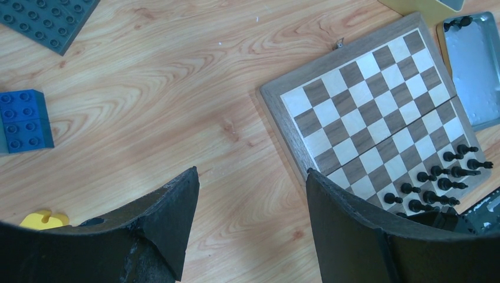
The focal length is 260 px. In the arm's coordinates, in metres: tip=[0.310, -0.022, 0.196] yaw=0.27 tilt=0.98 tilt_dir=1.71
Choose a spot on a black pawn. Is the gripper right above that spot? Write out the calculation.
Black pawn: pixel (422, 177)
Where the gripper would land: (224, 168)
Error right in the image ~ 0.285 m
Error up in the image ~ -0.010 m
Image right, in the arm's axes = (cos(yaw), sin(yaw)) = (cos(0.27), sin(0.27)) = (0.964, 0.267)
Image up, in the arm's axes = (-sin(yaw), cos(yaw)) = (-0.267, 0.964)
Move = error right * image right + error up * image up = 0.285 * (0.964, 0.267) + (-0.010) * (-0.267, 0.964) = (0.277, 0.066) m
Goal = tip + move = (0.310, -0.022) + (0.277, 0.066) = (0.587, 0.044) m
Distance to move = sqrt(0.277**2 + 0.066**2) = 0.285 m
Lined up (within 0.02 m)? 0.285 >= 0.02, so no
